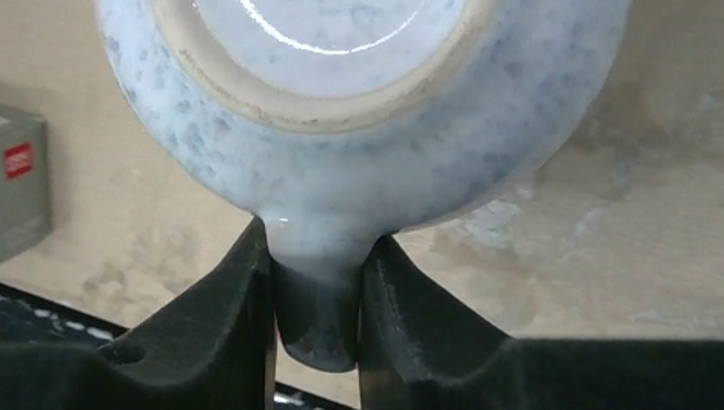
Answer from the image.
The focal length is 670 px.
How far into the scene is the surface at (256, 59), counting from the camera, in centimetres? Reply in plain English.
The distance from the camera to the surface at (256, 59) is 9.5 centimetres.
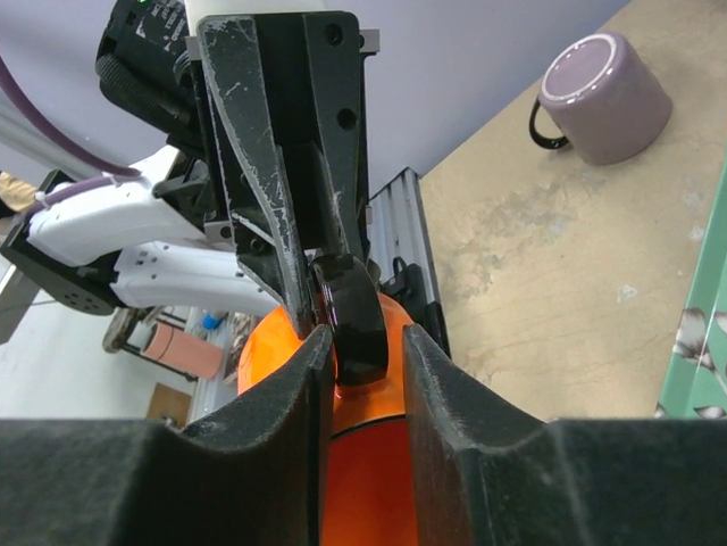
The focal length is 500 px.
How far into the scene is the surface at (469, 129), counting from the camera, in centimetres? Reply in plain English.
The distance from the camera to the surface at (469, 129) is 69.4 centimetres.
